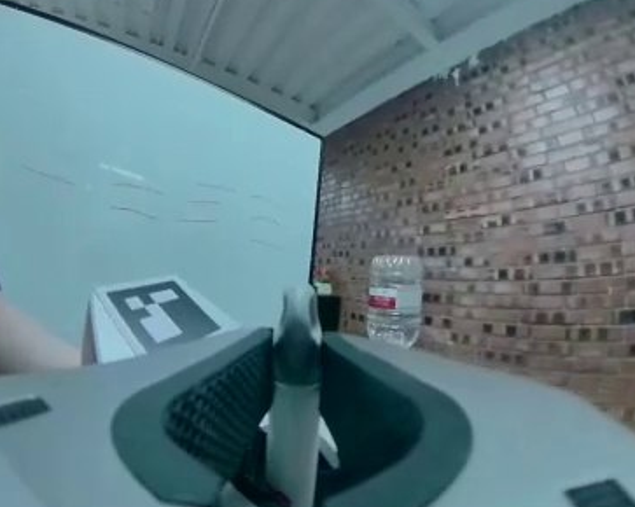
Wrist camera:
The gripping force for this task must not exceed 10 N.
If I'm looking through this camera, how far away is the thin white handle at (293, 408)? Answer in centimeters. Number only.
11.1
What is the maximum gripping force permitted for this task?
The maximum permitted gripping force is 10 N.
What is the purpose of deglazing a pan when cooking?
Deglazing uses liquid to loosen the browned bits from the pan so that they may flavour a sauce.
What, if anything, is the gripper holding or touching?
A pale, slender, upright object
What's the length of the vector from the thin white handle at (293, 408) to point (107, 231)? Answer in centimeters. Number only.
61.3
distance camera point (450, 156)
Answer in centimeters. Number only.
128.8
In this photo, does point (506, 27) lie less than 200 cm from the point the shot was taken from? Reply YES or NO.
YES.
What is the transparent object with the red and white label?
It is a large plastic bottle.
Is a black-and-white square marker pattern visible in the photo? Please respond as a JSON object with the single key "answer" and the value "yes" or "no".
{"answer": "yes"}
